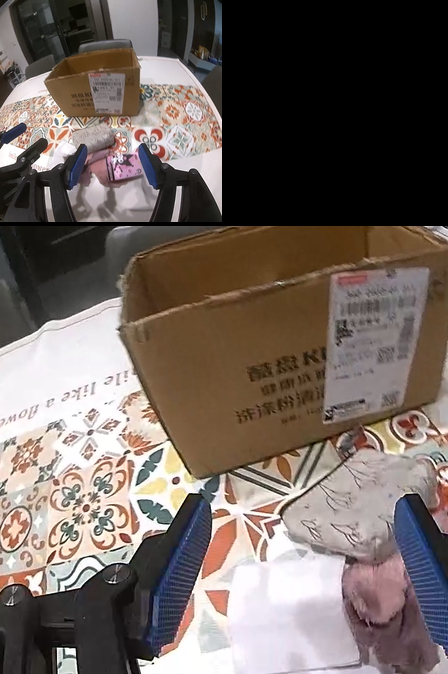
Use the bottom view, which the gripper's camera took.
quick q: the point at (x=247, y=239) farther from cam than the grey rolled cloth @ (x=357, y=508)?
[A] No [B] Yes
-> [B] Yes
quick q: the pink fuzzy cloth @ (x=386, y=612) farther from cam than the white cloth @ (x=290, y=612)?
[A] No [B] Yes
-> [A] No
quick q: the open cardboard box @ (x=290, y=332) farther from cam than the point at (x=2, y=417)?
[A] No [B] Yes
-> [A] No
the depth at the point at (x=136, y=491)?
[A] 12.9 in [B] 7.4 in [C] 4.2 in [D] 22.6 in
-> [A] 12.9 in
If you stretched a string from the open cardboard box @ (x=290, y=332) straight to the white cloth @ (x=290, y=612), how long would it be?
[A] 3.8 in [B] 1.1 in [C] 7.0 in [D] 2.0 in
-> [C] 7.0 in
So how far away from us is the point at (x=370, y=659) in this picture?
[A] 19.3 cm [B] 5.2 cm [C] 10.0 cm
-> [A] 19.3 cm
